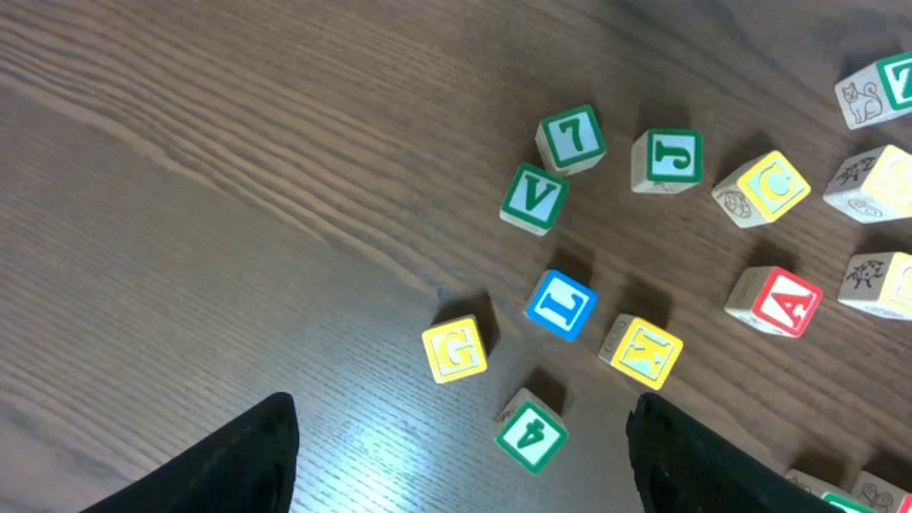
Which of the gripper's sides, right or left, faces away from the block at (x=764, y=187) from the wrist camera's view? Left.
Splitting the image with a vertical line between the block at (x=764, y=187) and the yellow-faced cube at (x=453, y=348), is the yellow-faced cube at (x=453, y=348) in the right or left part? Left.
In the camera's view, which direction should the gripper travel to reach the green-lettered cube at (x=536, y=197), left or right? Right.
